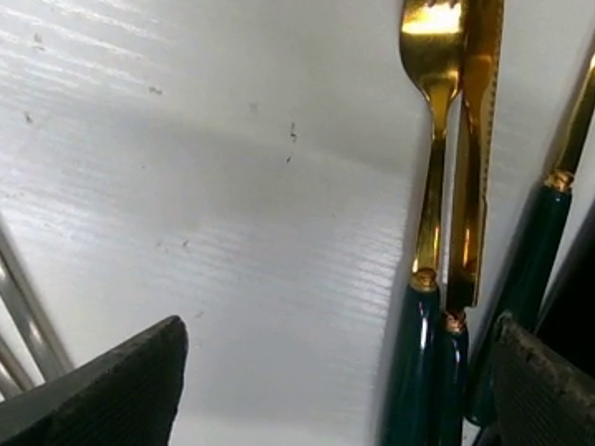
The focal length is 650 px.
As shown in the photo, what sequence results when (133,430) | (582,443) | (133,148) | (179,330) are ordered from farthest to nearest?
(133,148) > (179,330) > (133,430) > (582,443)

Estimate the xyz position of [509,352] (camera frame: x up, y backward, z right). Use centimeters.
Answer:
(-2.6, -12.7, 4.3)

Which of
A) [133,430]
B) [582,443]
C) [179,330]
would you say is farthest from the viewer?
[179,330]

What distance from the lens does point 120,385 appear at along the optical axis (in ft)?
0.368

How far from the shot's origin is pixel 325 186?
0.178 m

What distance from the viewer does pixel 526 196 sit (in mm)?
185

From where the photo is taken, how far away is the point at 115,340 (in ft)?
0.630

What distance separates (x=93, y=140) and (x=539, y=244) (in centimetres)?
12.4

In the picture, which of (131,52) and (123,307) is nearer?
(131,52)

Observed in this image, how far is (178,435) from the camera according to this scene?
20.7cm

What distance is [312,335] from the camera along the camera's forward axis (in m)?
0.197

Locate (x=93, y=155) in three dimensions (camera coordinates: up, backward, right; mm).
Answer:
(17, -170, -51)

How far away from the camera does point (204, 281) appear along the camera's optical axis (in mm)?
187

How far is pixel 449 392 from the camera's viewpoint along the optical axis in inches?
7.75

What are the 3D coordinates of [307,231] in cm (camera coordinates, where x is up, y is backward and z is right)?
(-0.2, -18.3, 0.3)

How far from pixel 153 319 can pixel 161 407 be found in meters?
0.058

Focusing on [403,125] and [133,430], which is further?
[403,125]

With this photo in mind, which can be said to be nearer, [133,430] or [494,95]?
[133,430]

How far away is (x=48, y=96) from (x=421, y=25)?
9.2 centimetres

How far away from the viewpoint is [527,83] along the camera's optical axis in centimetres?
17.2

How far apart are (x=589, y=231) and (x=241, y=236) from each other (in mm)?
104

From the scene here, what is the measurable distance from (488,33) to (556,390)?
97 mm

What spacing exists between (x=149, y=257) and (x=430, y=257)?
0.078 m
